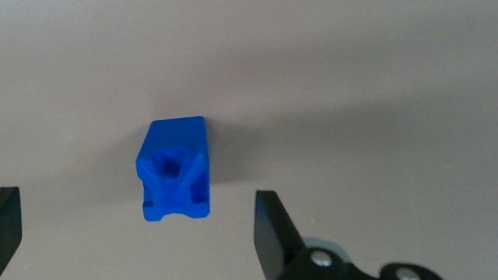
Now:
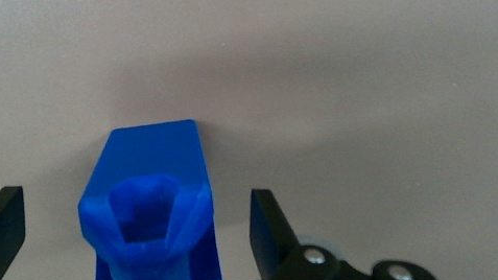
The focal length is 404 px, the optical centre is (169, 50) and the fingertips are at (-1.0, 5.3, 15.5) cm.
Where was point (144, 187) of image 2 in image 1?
[169, 154]
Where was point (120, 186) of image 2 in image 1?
[157, 152]
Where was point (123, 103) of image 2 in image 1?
[161, 99]
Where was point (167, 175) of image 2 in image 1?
[183, 148]
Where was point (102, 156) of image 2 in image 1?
[147, 136]
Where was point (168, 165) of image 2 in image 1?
[183, 143]
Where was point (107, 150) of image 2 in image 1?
[149, 133]
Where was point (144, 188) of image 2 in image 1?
[170, 155]
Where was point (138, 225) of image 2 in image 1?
[166, 171]
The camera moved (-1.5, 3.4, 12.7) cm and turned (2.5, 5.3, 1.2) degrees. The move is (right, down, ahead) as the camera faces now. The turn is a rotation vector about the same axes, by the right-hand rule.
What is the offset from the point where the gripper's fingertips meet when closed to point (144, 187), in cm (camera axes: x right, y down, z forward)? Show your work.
Match in image 1: (169, 154)
Lens distortion: small
With the camera's turn undone = (169, 154) rotated by (-2.5, -5.3, -1.2) degrees = (134, 174)
Disparity in y = 174 - 187 = -13 px
Pixels from centre = 174 - 50 = 124 px
Depth = (focal length * move down - pixels from centre * move ahead) / disparity = (404 * 3.4 - 124 * 12.7) / (-13) = (1373.6 - 1574.8) / (-13) = -201.2 / (-13) = 15.5 cm
Right of the camera = (x - centre x) * depth / focal length = (144 - 169) * 15.5 / 404 = -1.0 cm
Down from the camera = (y - centre y) * depth / focal length = (187 - 50) * 15.5 / 404 = 5.3 cm
From the fingertips = (right, down, depth) - fingertips = (-1.0, 5.3, 15.5) - (-1.0, 5.3, 15.5) = (0.0, 0.0, 0.0) cm
Between the fingers? yes
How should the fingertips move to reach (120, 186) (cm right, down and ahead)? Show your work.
Match in image 1: (157, 152)
Lens distortion: small, but the point shifts too little to triangulate reliably
Depth: about 14.3 cm
Right of the camera = (x - centre x) * depth / focal length = (120 - 169) * 14.3 / 404 = -1.7 cm
Down from the camera = (y - centre y) * depth / focal length = (186 - 50) * 14.3 / 404 = 4.8 cm
From the fingertips = (right, down, depth) - fingertips = (-1.7, 4.8, 14.3) - (-1.0, 5.3, 15.5) = (-0.7, -0.5, -1.2) cm
Between the fingers? yes
